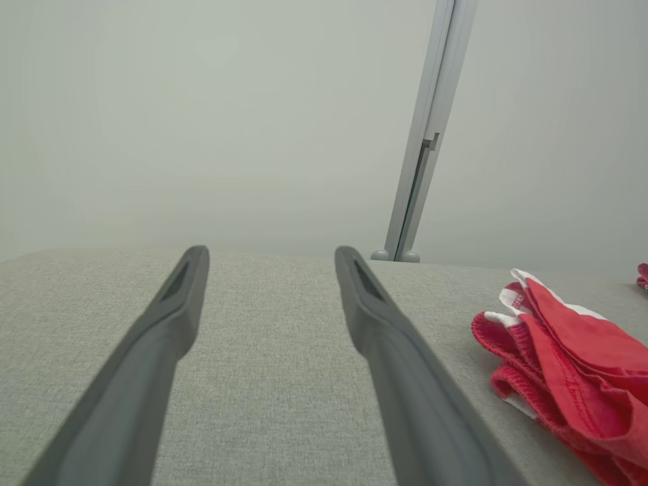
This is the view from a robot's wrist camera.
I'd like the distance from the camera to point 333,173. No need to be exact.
The z-distance from the camera to point 333,173 is 28 in.

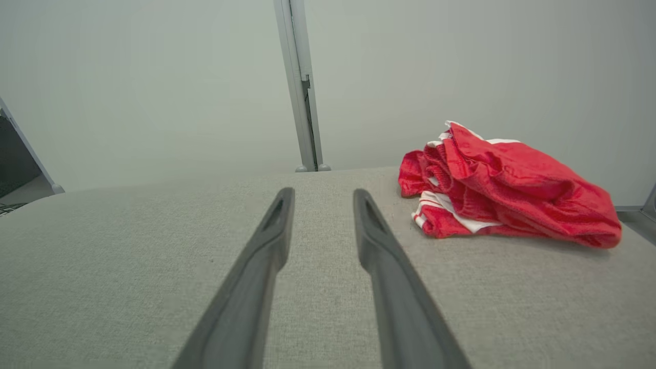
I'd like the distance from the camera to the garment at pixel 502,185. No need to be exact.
The z-distance from the camera to the garment at pixel 502,185 is 10 in.

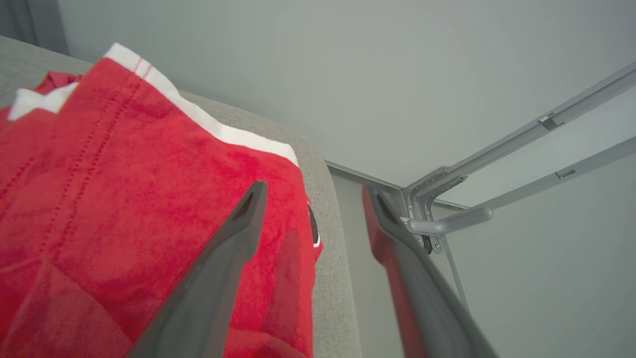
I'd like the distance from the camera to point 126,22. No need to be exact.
The z-distance from the camera to point 126,22 is 16 in.

